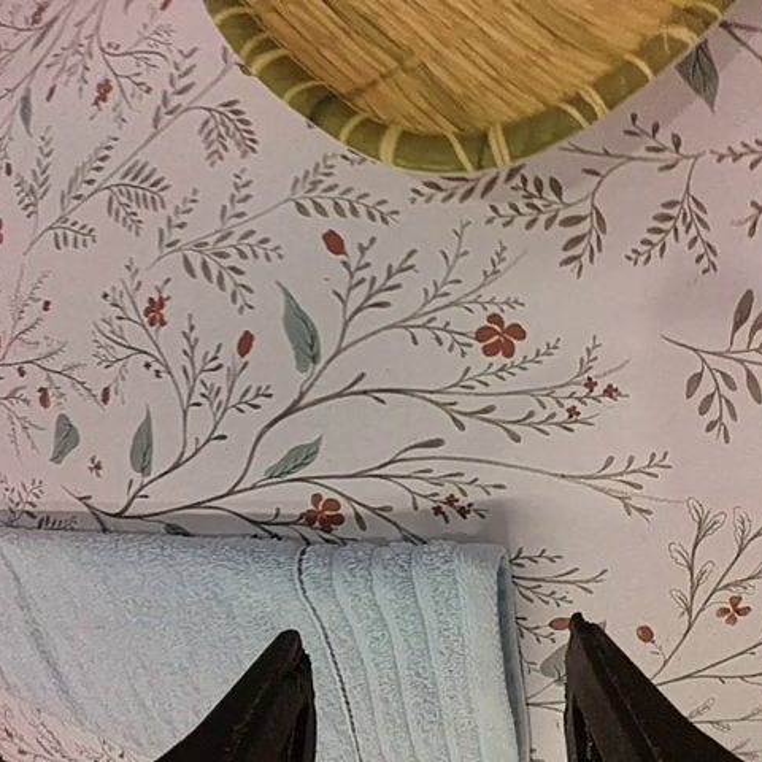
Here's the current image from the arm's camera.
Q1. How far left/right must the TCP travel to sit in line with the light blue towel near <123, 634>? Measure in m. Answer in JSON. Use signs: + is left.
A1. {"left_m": 0.167}

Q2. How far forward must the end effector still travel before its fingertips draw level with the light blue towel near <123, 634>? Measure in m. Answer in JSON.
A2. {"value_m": 0.093}

